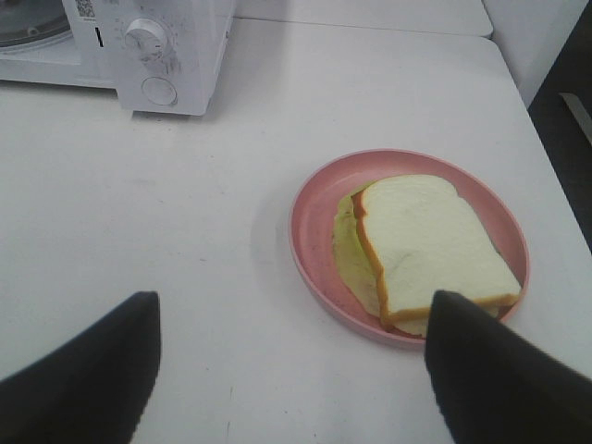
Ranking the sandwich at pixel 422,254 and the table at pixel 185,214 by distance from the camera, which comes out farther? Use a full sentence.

When the sandwich at pixel 422,254 and the table at pixel 185,214 are compared by camera distance, the farther is the table.

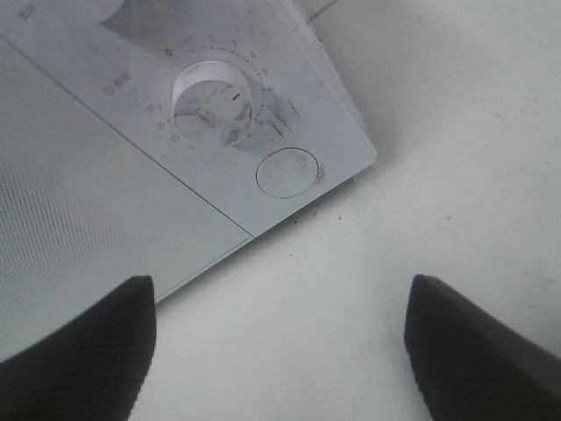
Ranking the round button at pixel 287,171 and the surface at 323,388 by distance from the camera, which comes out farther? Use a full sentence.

When the round button at pixel 287,171 and the surface at 323,388 are compared by camera distance, the farther is the round button at pixel 287,171.

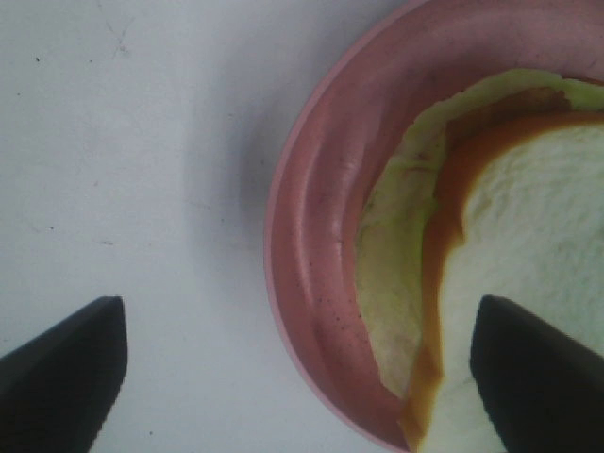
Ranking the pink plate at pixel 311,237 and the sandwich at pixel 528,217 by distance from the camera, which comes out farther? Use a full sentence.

When the pink plate at pixel 311,237 and the sandwich at pixel 528,217 are compared by camera distance, the farther is the pink plate.

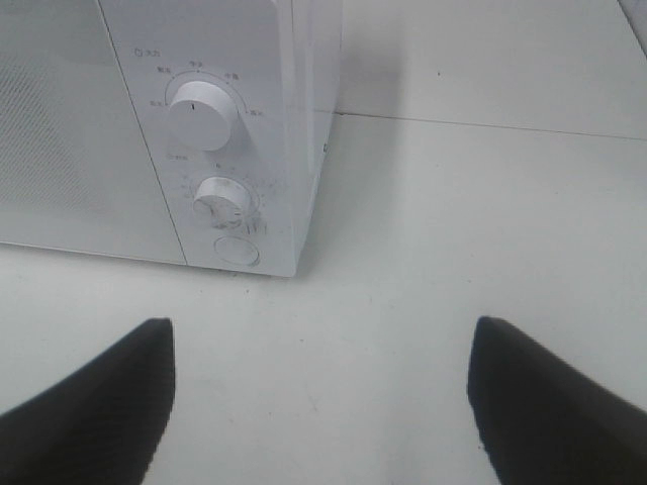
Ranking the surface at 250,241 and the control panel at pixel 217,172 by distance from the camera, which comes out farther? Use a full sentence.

When the surface at 250,241 and the control panel at pixel 217,172 are compared by camera distance, the farther is the surface at 250,241.

